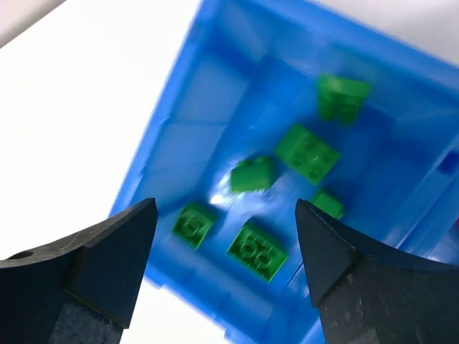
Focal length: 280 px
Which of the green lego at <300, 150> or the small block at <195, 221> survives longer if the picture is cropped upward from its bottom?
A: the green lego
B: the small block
A
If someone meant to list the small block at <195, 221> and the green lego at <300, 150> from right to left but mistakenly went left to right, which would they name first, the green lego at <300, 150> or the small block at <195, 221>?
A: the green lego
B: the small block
B
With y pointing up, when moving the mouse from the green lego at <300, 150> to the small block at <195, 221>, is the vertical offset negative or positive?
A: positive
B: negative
B
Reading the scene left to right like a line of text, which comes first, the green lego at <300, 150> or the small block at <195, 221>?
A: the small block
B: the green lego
A
